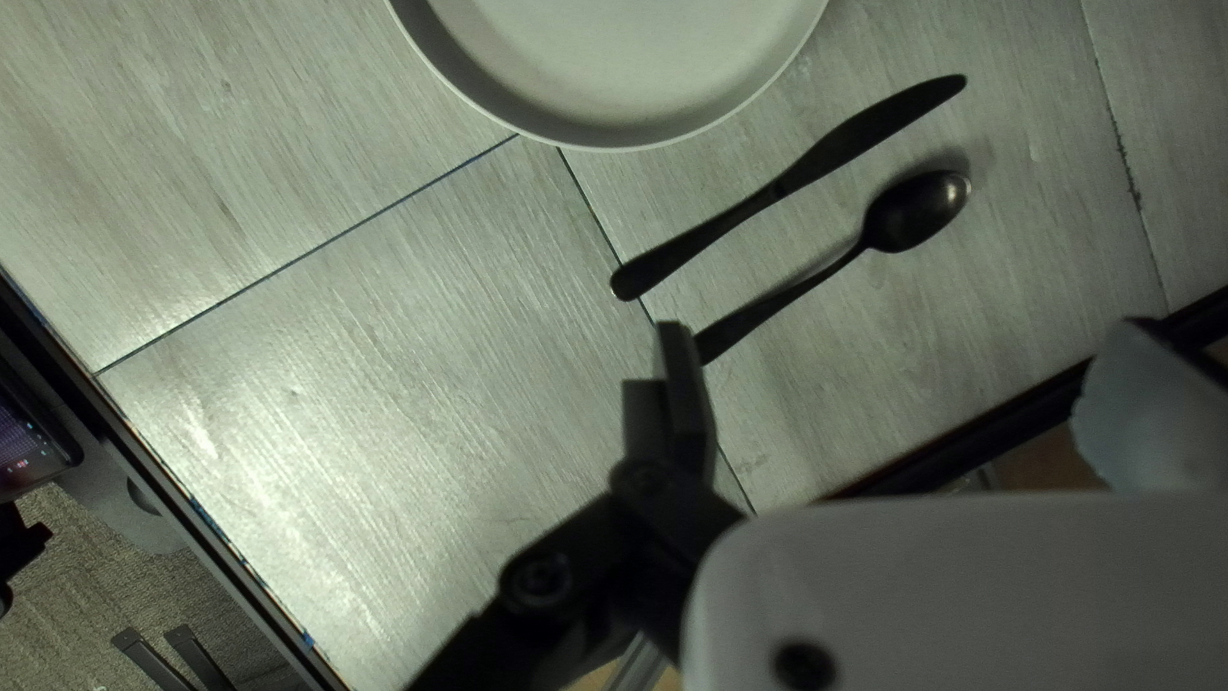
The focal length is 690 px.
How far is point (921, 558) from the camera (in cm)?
7.6
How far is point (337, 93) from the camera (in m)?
0.377
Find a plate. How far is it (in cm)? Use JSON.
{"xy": [603, 75], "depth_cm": 38.3}
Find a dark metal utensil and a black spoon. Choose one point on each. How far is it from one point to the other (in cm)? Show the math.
Dark metal utensil: at (884, 118), depth ≈ 40.6 cm
Black spoon: at (914, 210), depth ≈ 40.3 cm
Offset in the image plane ≈ 5.7 cm
Depth offset = 40.6 - 40.3 = 0.3 cm
Straight-line distance = √(offset in the image plane² + depth offset²) = √(5.7² + 0.3²) = 5.7 cm
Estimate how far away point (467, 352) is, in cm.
42.5
